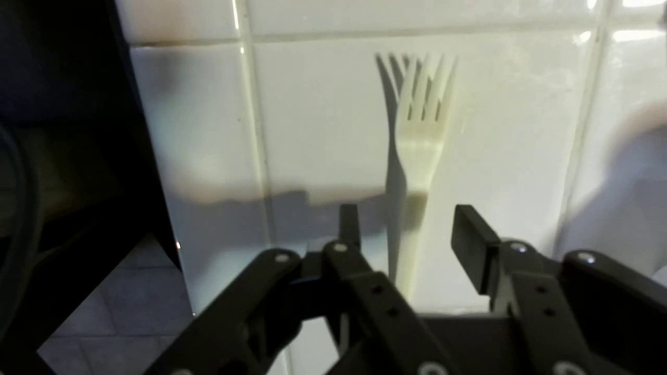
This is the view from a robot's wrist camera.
How far from the camera would you say the white tiled counter at (521, 129) is? Answer: About 0.189 m
So how far is the point at (241, 127) from the white tiled counter at (521, 129)? Answer: About 0.138 m
What's the distance to the point at (627, 258) from the camera position? Answer: About 0.214 m
